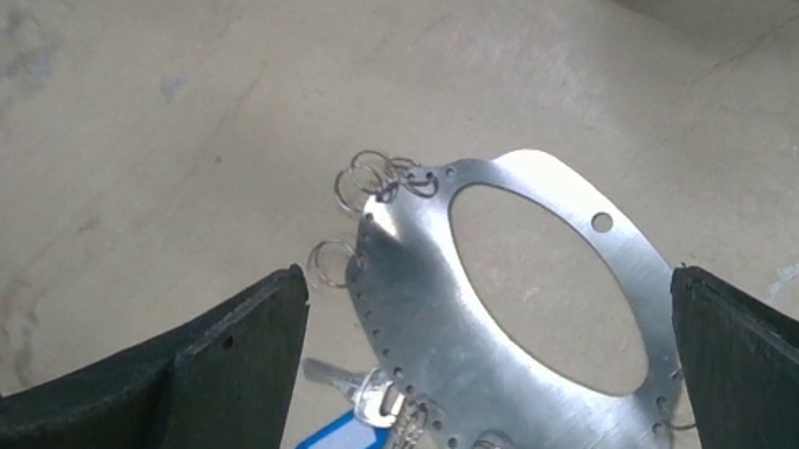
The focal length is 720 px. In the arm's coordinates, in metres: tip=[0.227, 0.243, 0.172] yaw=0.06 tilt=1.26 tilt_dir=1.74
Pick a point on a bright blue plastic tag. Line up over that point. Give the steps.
Bright blue plastic tag: at (342, 446)
Where the gripper would land: (618, 368)
Gap right in the picture ≈ -0.118 m
Gap up in the picture ≈ -0.027 m
Picture right, in the arm's axes = (cos(yaw), sin(yaw)) = (cos(0.06), sin(0.06)) = (0.998, 0.060)
Picture up, in the arm's axes = (-sin(yaw), cos(yaw)) = (-0.060, 0.998)
Move = gap right × picture right + gap up × picture up = -0.118 × (0.998, 0.060) + (-0.027) × (-0.060, 0.998) = (-0.116, -0.034) m
Goal = tip + move = (0.227, 0.243) + (-0.116, -0.034) = (0.111, 0.209) m
Distance to move = √((-0.116)² + (-0.034)²) = 0.121 m
Lined up to begin with (within 0.02 m)? 0.121 ≥ 0.02, so no
